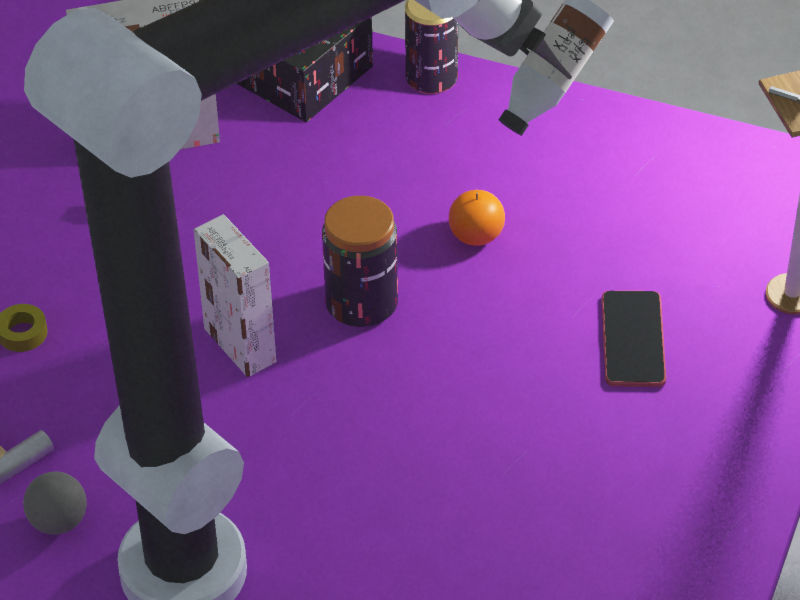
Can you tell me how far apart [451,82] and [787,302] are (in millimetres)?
532

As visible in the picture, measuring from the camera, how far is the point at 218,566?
8.170ft

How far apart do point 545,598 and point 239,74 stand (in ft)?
2.362

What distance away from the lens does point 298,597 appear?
98.63 inches

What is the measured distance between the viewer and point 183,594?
246.7 cm

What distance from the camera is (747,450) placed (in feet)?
8.628

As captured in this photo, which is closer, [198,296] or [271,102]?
[198,296]

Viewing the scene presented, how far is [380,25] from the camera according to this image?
443.2 centimetres

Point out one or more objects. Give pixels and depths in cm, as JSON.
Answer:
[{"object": "ball", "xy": [54, 503], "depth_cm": 251.7}, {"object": "jar", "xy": [360, 261], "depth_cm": 266.9}]

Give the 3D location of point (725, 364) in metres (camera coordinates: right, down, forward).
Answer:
(0.367, 0.073, 2.713)

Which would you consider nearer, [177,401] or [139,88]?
[139,88]

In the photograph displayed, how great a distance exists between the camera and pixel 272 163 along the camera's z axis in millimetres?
2938

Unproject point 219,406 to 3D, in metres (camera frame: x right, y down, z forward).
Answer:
(-0.201, 0.119, 2.680)

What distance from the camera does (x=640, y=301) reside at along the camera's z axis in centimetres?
276.8

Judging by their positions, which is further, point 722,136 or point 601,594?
point 722,136

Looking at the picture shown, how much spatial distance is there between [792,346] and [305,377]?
554 millimetres

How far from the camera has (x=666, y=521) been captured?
101.03 inches

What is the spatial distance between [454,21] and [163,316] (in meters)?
0.892
